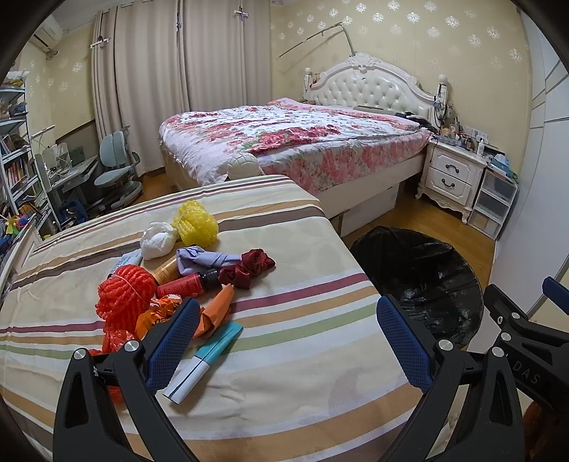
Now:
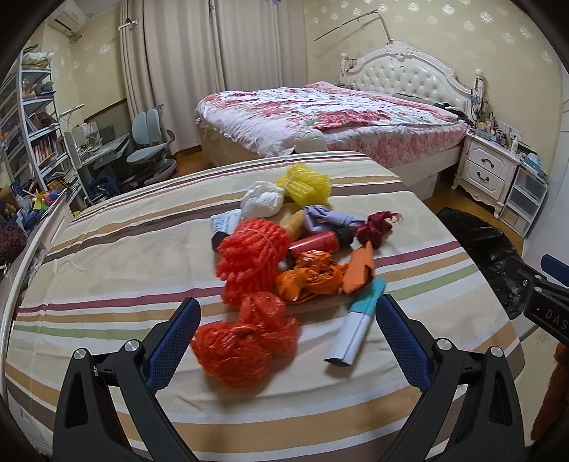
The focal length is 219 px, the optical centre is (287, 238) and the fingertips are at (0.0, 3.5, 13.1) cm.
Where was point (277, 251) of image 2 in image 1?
[141, 295]
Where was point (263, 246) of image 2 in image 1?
[124, 291]
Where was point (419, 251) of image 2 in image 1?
[299, 290]
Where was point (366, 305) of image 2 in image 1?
[208, 352]
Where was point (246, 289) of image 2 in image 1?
[115, 326]
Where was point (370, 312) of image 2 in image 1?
[210, 358]
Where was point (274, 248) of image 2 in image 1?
[136, 293]
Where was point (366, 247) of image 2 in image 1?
[221, 292]
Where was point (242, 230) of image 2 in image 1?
[111, 277]
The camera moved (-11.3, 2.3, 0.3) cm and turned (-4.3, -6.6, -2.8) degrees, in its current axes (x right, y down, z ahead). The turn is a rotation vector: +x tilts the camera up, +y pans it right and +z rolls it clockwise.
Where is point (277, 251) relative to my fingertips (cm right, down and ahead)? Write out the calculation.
In image 1: (141, 295)
Lens distortion: too large to triangulate
Depth ≈ 17.9 cm
Right of the camera = (x − centre x) × depth / focal length = (277 − 287) × 17.9 / 219 = -0.8 cm
Down from the camera = (y − centre y) × depth / focal length = (251 − 238) × 17.9 / 219 = 1.1 cm
Offset = (right, down, depth) − fingertips = (-0.8, 1.1, 17.9) − (0.0, 3.5, 13.1) = (-0.8, -2.4, 4.8) cm
Would closing now pinch that exact spot? no
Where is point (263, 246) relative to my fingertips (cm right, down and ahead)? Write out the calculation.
In image 1: (124, 291)
Lens distortion: too large to triangulate
Depth ≈ 16.6 cm
Right of the camera = (x − centre x) × depth / focal length = (263 − 287) × 16.6 / 219 = -1.8 cm
Down from the camera = (y − centre y) × depth / focal length = (246 − 238) × 16.6 / 219 = 0.6 cm
Offset = (right, down, depth) − fingertips = (-1.8, 0.6, 16.6) − (0.0, 3.5, 13.1) = (-1.8, -2.9, 3.5) cm
Would closing now pinch that exact spot? no
